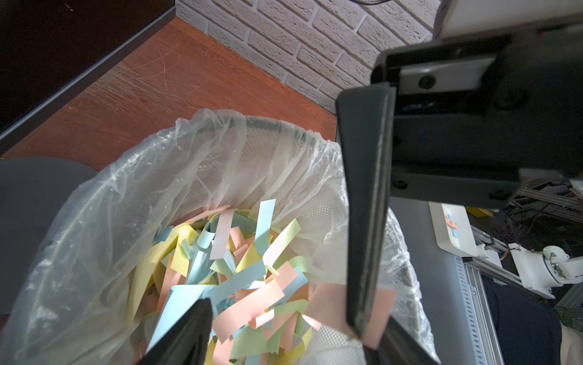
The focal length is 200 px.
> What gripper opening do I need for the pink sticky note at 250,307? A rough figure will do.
2 cm
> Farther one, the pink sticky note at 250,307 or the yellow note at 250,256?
The yellow note
